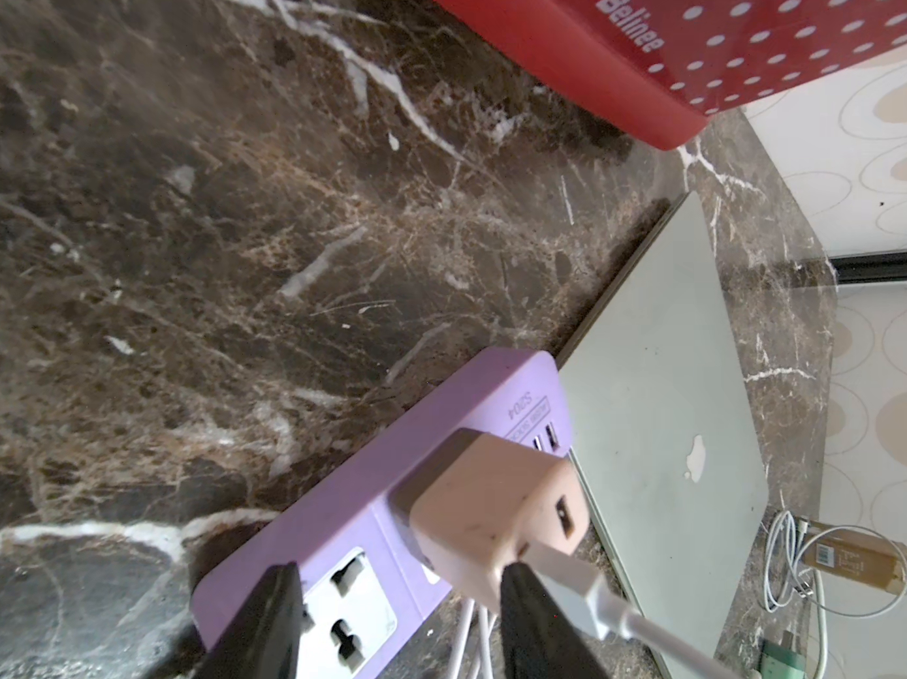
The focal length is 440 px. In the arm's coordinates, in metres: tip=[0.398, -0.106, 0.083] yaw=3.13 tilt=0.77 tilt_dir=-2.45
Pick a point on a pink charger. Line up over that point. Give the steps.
Pink charger: pixel (488, 511)
Where the gripper would land: (282, 502)
Offset right in the image ≈ 0.035 m
Offset up in the image ≈ 0.007 m (measured parallel to the ground, though from here the point appears below the landing spot)
Image right, in the arm's axes = (cos(yaw), sin(yaw)) = (cos(3.13), sin(3.13)) = (-1.000, 0.012)
Image up, in the arm's axes = (-sin(yaw), cos(yaw)) = (-0.012, -1.000)
Move = offset right × image right + offset up × image up = 0.035 × (-1.000, 0.012) + 0.007 × (-0.012, -1.000) = (-0.035, -0.007) m
Target = tip + move = (0.398, -0.106) + (-0.035, -0.007) = (0.363, -0.113) m
Length of the move = √((-0.035)² + (-0.007)²) = 0.036 m
Lined up before the move (within 0.02 m)? 0.036 ≥ 0.02, so no
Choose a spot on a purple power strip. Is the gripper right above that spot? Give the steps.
Purple power strip: pixel (370, 466)
Where the gripper would land: (282, 502)
Offset right in the image ≈ 0.028 m
Offset up in the image ≈ 0.009 m
Image right, in the arm's axes = (cos(yaw), sin(yaw)) = (cos(3.13), sin(3.13)) = (-1.000, 0.012)
Image up, in the arm's axes = (-sin(yaw), cos(yaw)) = (-0.012, -1.000)
Move = offset right × image right + offset up × image up = 0.028 × (-1.000, 0.012) + 0.009 × (-0.012, -1.000) = (-0.028, -0.009) m
Target = tip + move = (0.398, -0.106) + (-0.028, -0.009) = (0.370, -0.115) m
Length of the move = √((-0.028)² + (-0.009)²) = 0.029 m
Lined up (within 0.02 m)? 0.029 ≥ 0.02, so no
